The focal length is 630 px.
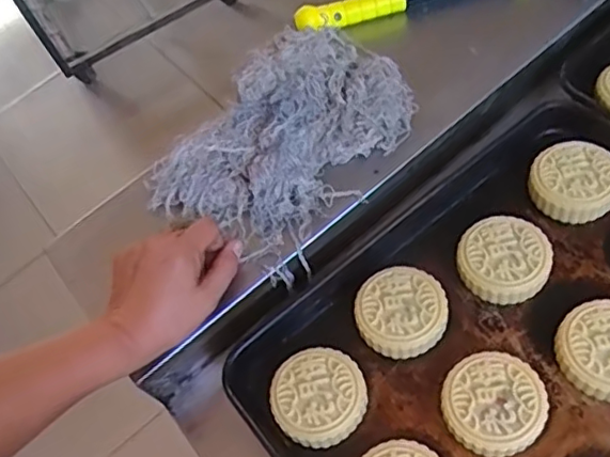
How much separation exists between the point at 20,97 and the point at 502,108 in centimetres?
186.1

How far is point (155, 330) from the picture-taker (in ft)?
1.571

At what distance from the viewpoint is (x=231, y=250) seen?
1.716 ft

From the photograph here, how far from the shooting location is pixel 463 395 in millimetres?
452

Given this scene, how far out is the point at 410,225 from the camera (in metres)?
0.543

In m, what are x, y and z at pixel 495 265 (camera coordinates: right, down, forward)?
(0.151, 0.029, 0.501)

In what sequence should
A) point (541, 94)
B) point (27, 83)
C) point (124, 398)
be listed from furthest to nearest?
point (27, 83), point (124, 398), point (541, 94)

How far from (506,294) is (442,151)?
0.153 meters

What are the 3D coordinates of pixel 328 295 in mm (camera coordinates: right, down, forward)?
(19, 55, 520)

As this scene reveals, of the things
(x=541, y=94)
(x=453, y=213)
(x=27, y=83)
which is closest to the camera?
(x=453, y=213)

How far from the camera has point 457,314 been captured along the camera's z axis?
0.504m

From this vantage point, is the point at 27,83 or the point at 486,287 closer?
the point at 486,287

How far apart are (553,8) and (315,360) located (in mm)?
434

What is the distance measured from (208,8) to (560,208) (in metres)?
1.698

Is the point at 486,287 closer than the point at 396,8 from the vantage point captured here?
Yes

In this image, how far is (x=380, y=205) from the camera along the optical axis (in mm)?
573

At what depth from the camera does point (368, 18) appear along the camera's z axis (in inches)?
25.86

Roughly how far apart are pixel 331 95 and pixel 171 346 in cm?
25.3

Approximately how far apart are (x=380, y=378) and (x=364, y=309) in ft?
0.181

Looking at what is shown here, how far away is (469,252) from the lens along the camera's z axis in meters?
0.510

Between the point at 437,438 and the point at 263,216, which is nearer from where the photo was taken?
the point at 437,438

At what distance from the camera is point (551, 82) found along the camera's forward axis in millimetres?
649

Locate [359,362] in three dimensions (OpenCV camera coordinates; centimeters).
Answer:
(4.3, 10.6, 50.0)
